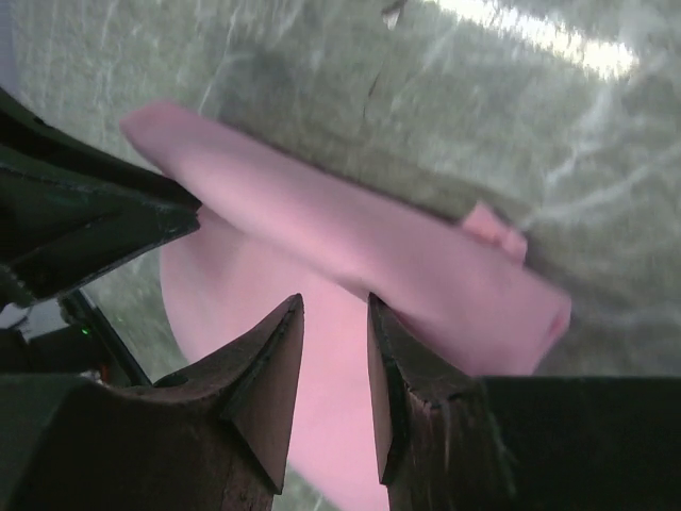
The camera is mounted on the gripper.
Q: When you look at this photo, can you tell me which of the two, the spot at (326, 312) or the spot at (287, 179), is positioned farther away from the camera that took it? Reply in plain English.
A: I'd go with the spot at (326, 312).
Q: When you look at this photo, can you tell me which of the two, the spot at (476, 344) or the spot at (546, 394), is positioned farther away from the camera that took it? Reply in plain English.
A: I'd go with the spot at (476, 344).
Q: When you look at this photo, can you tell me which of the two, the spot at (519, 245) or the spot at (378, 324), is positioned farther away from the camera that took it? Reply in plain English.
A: I'd go with the spot at (519, 245).
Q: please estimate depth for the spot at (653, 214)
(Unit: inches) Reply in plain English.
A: Around 5.4in.
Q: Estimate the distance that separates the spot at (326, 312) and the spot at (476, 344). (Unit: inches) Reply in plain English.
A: About 4.6in apart.
